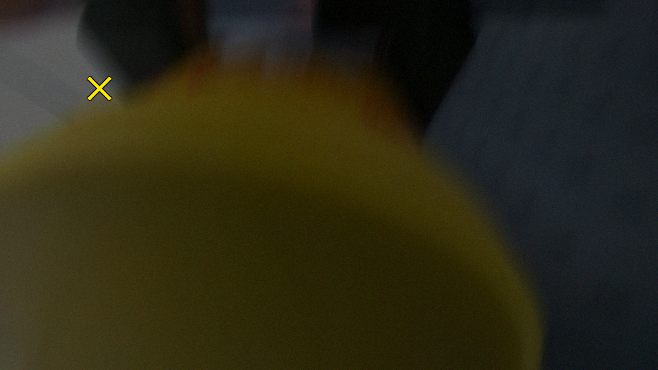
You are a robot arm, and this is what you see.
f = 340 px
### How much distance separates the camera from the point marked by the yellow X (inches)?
About 11.9 in

